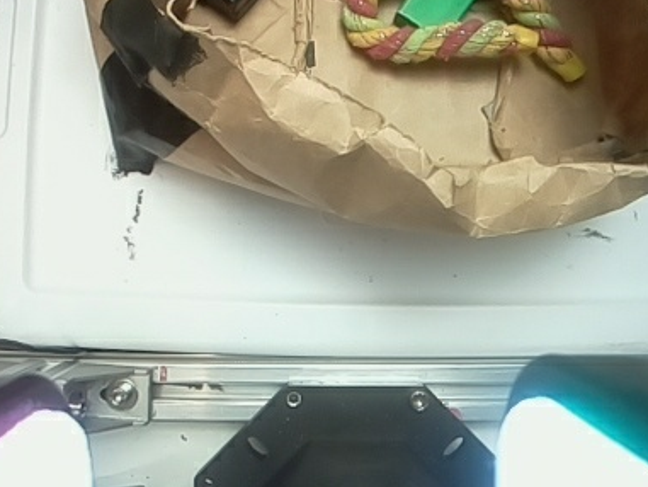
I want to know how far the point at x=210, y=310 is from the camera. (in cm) Roughly 28.1 cm from the viewpoint.
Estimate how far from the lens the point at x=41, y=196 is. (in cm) Roughly 27.9 cm from the viewpoint.
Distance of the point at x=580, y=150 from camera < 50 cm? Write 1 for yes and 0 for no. 1
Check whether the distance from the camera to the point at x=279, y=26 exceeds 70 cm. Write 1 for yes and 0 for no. 0
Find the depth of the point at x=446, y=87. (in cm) It's 29.0 cm away.
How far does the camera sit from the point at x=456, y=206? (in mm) About 183 mm.
